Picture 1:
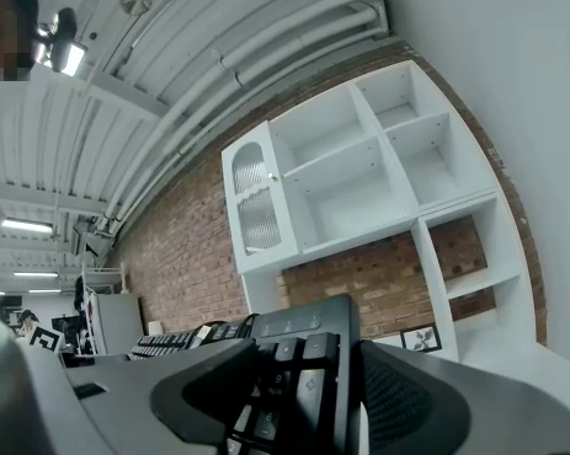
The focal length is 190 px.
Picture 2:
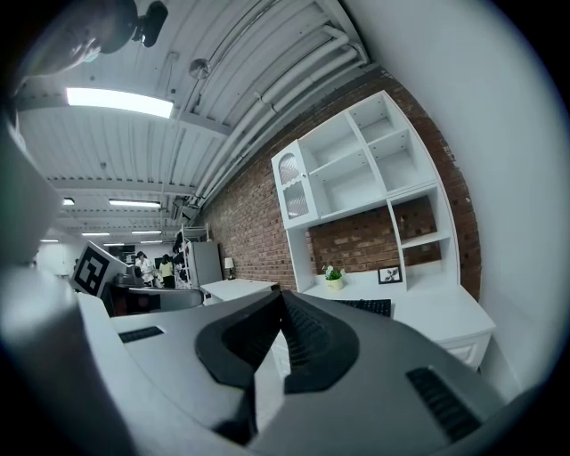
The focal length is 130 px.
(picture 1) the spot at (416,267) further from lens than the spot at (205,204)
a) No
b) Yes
a

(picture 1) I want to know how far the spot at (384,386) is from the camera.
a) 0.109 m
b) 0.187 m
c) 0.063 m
c

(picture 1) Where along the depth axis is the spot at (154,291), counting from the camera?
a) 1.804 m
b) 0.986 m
a

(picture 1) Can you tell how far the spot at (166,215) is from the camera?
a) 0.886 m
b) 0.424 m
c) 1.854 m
c

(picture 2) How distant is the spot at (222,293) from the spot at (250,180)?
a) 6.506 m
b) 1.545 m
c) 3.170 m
b

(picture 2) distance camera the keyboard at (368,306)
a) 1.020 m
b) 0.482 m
b

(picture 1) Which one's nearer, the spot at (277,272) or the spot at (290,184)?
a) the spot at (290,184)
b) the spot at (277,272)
a

